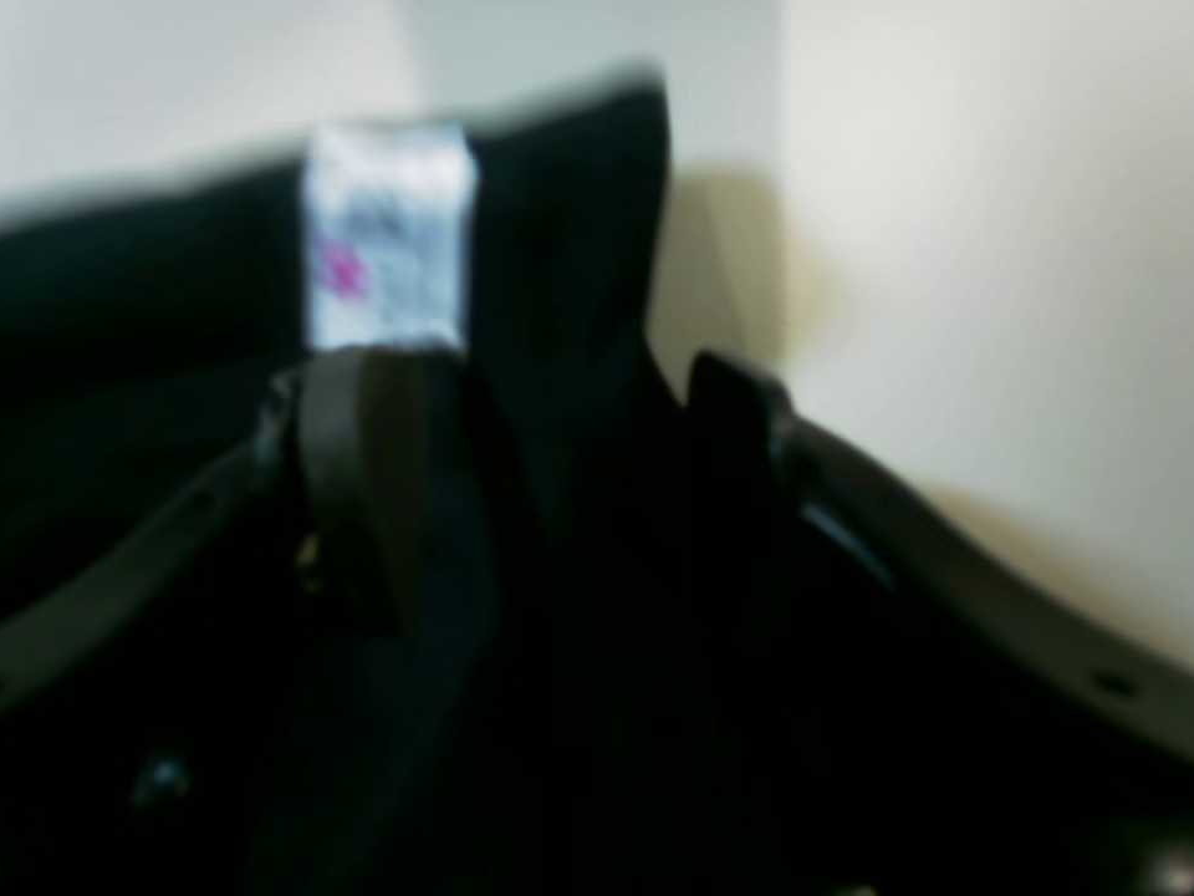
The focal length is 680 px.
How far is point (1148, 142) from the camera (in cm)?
20.2
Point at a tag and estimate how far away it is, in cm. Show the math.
Pixel: (388, 178)
Endpoints: (306, 236), (467, 239)
Span in pixels = sqrt((467 - 306)^2 + (239 - 236)^2) = 161 px
Real span: about 3.2 cm
Depth = focal length * real span / span in pixels = 680 * 3.2 / 161 = 13.5 cm
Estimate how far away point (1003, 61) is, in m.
0.204
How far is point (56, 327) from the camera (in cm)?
13.8
